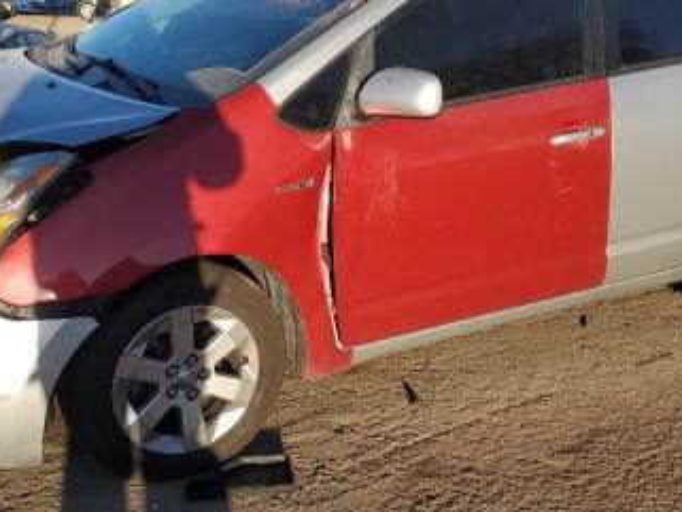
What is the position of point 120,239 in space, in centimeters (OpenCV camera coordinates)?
(-63, -5, 293)

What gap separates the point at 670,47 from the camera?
3.98 meters

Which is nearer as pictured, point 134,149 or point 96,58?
point 134,149

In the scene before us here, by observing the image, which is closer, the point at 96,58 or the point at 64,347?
the point at 64,347

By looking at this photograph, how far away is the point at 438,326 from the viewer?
3.64 meters

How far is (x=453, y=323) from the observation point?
12.1 ft

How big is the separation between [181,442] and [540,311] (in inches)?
58.4

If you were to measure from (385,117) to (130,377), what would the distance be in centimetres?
114

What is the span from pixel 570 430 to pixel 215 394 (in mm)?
1283

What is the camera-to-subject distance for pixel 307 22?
351cm

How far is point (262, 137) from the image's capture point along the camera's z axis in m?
3.16

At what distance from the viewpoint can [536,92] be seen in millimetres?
3632

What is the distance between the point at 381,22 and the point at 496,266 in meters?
0.96

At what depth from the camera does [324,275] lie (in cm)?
335

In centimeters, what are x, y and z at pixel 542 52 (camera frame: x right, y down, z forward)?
(73, -74, 368)

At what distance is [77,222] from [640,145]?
2.13m

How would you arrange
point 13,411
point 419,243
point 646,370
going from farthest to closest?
point 646,370, point 419,243, point 13,411

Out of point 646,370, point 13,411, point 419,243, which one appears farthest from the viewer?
point 646,370

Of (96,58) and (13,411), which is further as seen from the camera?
(96,58)

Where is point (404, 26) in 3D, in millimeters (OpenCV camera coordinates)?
(215, -773, 3418)

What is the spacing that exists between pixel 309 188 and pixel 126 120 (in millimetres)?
603

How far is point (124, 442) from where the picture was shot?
314 centimetres

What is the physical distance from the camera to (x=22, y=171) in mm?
2981
